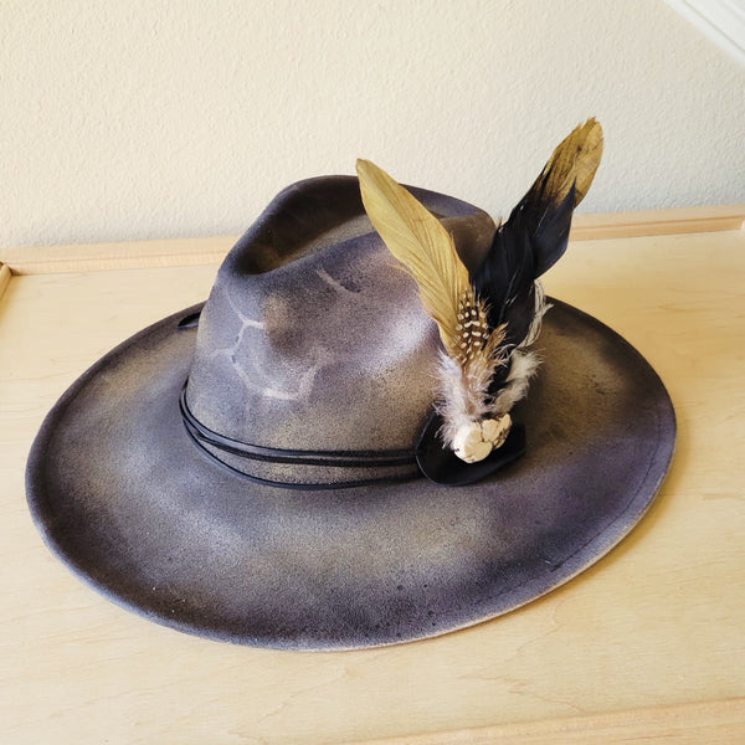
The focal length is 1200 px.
Please, the length of the white fluffy feather at (522, 361) in inches? Reply in plain English.
Answer:
In the real world, the longest dimension of the white fluffy feather at (522, 361) is about 3.0 inches.
Please, the length of the tall black feather at (535, 239) in inches? Reply in plain English.
Answer:
In the real world, the longest dimension of the tall black feather at (535, 239) is about 6.2 inches.
Please, the length of the golden feather at (419, 248) in inches? Reply in plain English.
Answer:
In the real world, the longest dimension of the golden feather at (419, 248) is about 4.2 inches.
